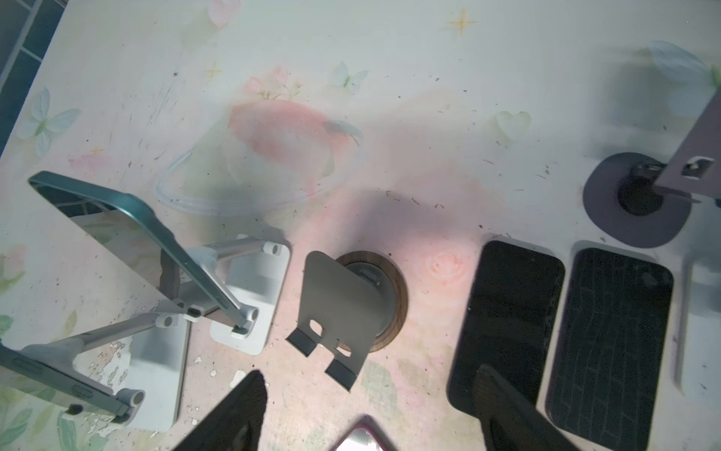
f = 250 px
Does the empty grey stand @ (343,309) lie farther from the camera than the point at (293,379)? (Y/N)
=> N
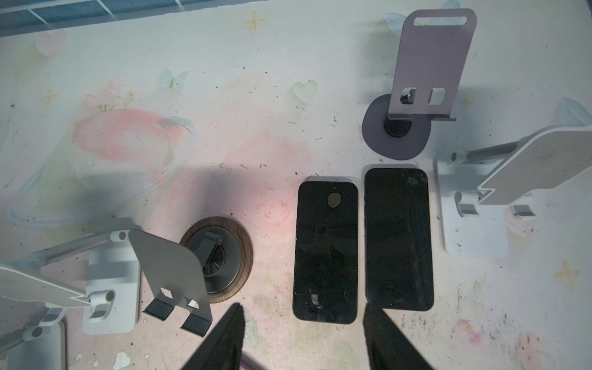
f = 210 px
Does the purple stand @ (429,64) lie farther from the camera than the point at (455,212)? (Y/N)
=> N
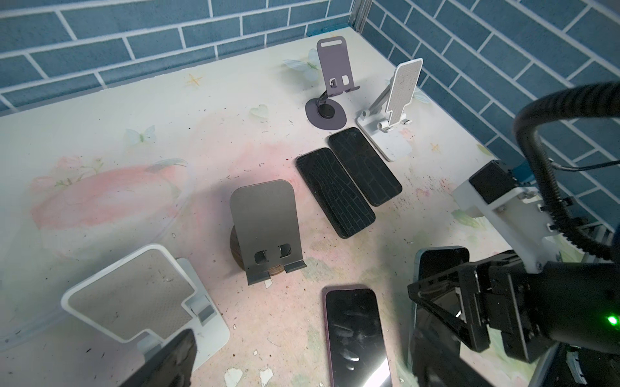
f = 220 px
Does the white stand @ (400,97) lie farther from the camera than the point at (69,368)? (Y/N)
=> Y
